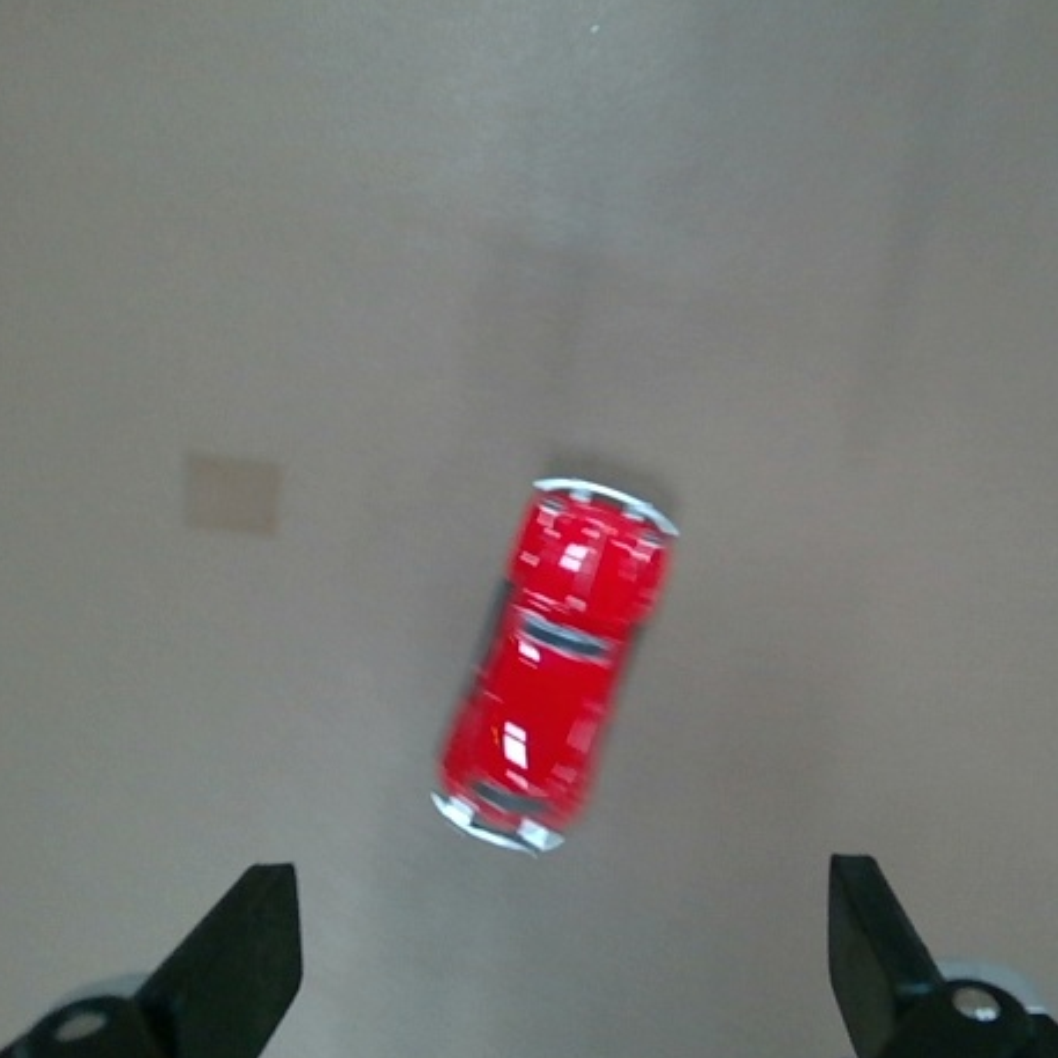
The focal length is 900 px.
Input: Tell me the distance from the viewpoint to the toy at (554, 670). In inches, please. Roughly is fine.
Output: Around 10 in.
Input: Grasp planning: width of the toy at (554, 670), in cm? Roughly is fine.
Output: Around 4 cm.
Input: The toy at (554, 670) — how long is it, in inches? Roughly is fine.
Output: Around 5 in.
